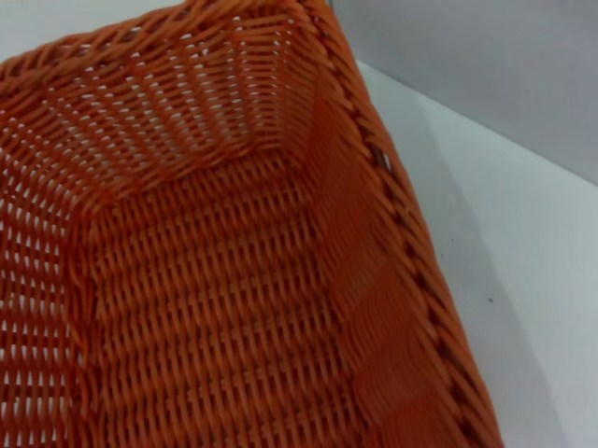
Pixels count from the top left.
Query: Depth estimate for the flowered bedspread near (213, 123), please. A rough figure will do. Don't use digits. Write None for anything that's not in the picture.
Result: None
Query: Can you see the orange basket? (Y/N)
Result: Y
